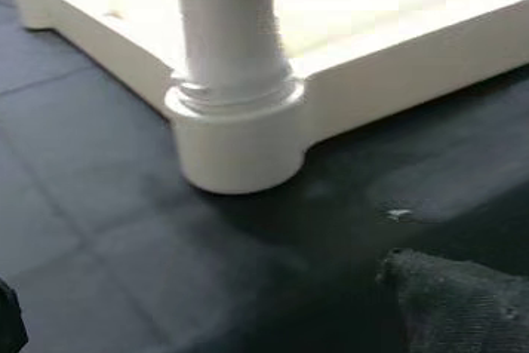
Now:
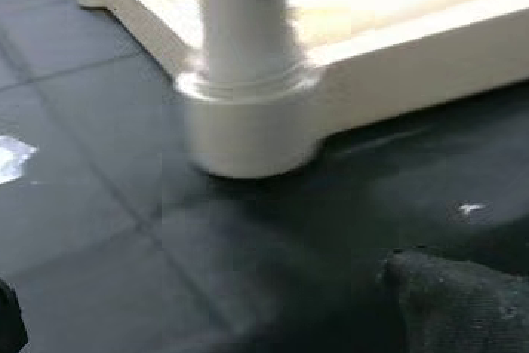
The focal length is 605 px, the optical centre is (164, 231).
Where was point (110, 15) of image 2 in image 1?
[58, 36]
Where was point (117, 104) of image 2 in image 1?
[65, 122]
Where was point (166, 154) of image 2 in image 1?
[112, 172]
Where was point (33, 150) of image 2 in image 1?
out of view
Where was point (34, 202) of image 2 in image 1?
out of view
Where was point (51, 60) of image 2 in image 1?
out of view
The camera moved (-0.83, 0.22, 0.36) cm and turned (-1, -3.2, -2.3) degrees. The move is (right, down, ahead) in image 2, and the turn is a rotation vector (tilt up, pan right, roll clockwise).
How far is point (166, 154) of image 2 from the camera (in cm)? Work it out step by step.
Match in image 1: (112, 172)
Lens distortion: small
With the camera's turn undone = (112, 172) rotated by (1, 3.2, 2.3) degrees = (148, 160)
Parallax in x = 148 - 166 = -18 px
Pixels from centre = 148 - 164 = -16 px
Depth = (focal length * move right - pixels from centre * move ahead) / parallax = (605 * (-0.83) - (-16) * 0.36) / (-18) = (-502.15 - (-5.76)) / (-18) = -496.39 / (-18) = 27.6 cm
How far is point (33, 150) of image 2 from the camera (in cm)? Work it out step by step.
Match in image 1: out of view, so can't triangulate
Depth by eye ~ 31.0 cm
